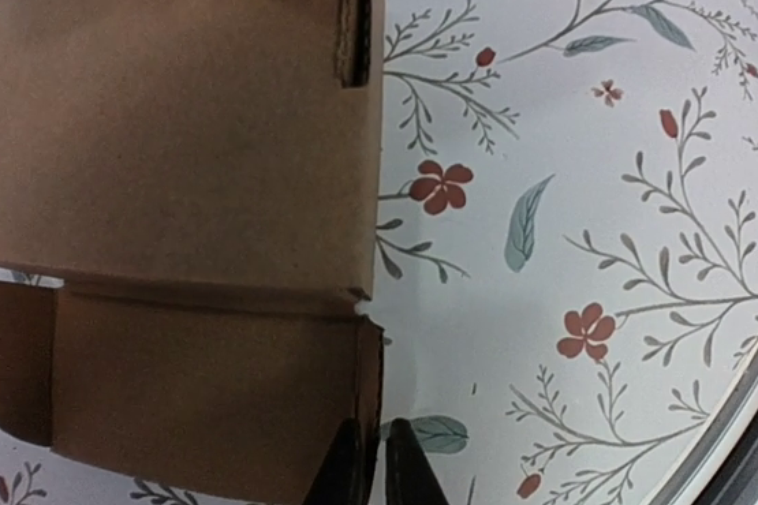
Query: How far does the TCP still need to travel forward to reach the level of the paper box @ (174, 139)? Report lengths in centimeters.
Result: About 1.7 cm.
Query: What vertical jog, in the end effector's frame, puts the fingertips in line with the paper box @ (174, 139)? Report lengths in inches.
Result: Up 2.5 in.
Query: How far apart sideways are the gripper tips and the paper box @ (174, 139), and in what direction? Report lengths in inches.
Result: Left 1.5 in.
